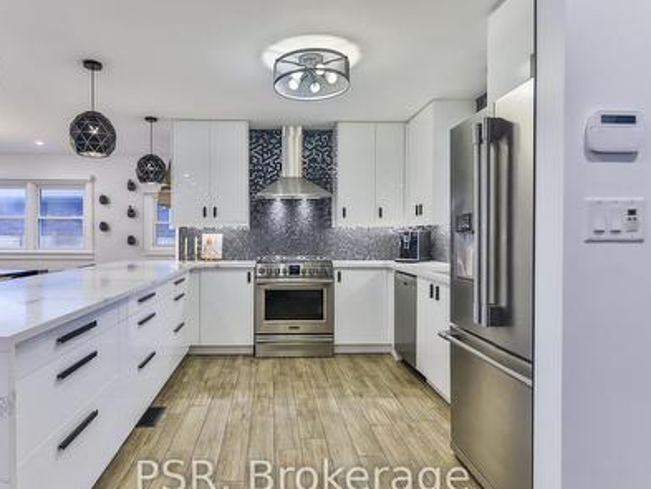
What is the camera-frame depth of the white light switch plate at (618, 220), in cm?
109.5
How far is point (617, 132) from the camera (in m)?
1.09
